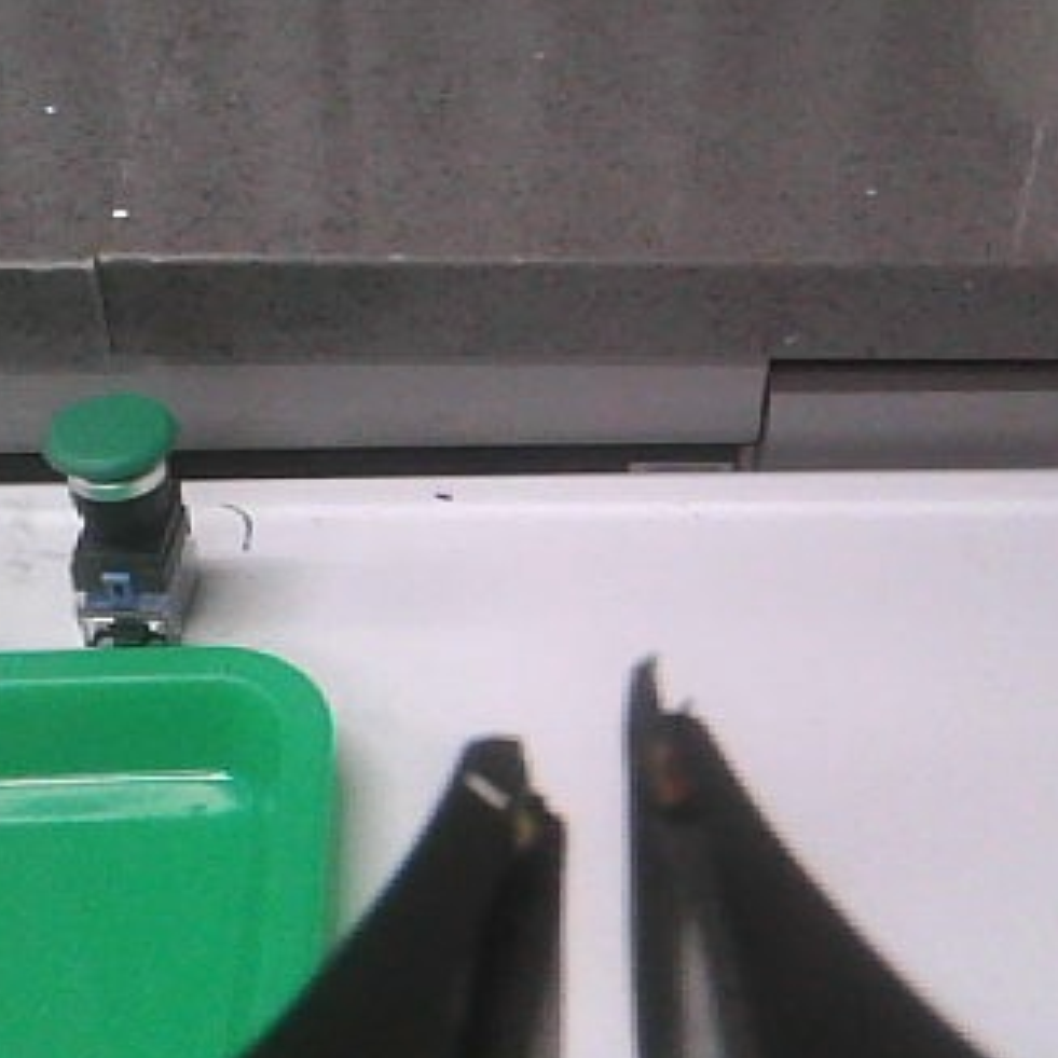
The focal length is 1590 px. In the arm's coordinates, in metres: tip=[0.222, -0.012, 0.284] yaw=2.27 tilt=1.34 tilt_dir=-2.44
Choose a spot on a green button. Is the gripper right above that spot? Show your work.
Green button: at (105, 435)
Going straight down, the gripper lands: below the picture
Offset right in the picture ≈ -0.143 m
Offset up in the picture ≈ 0.310 m
Picture right, in the arm's axes = (cos(yaw), sin(yaw)) = (cos(2.27), sin(2.27)) = (-0.644, 0.765)
Picture up, in the arm's axes = (-sin(yaw), cos(yaw)) = (-0.765, -0.644)
Move = offset right × picture right + offset up × picture up = -0.143 × (-0.644, 0.765) + 0.310 × (-0.765, -0.644) = (-0.145, -0.309) m
Target = tip + move = (0.222, -0.012) + (-0.145, -0.309) = (0.077, -0.321) m
Distance to move = √((-0.145)² + (-0.309)²) = 0.341 m
Lined up (within 0.02 m)? 0.341 ≥ 0.02, so no
